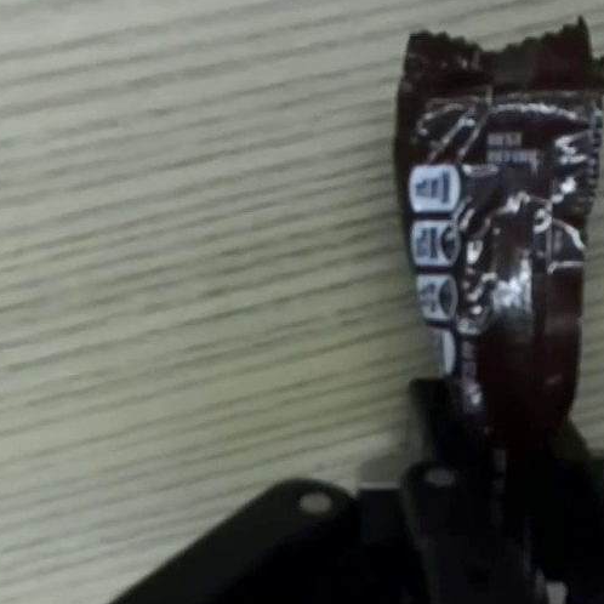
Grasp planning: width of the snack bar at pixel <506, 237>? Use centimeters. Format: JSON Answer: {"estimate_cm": 2.9}
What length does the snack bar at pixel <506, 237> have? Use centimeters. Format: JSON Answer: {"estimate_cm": 6.2}
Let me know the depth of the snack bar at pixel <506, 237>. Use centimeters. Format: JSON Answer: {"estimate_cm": 14.1}
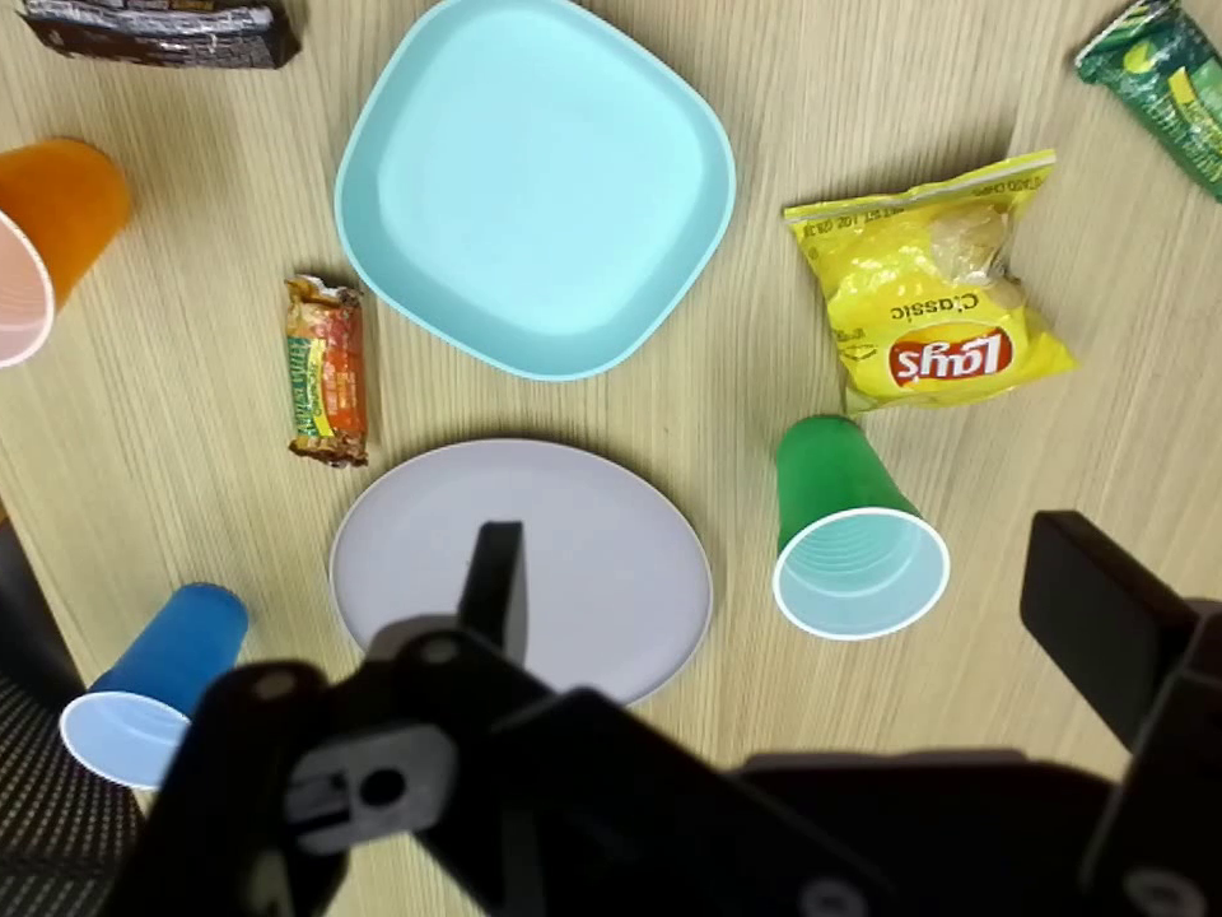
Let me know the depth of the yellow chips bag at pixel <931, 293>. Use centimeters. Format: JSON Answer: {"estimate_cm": 47.8}
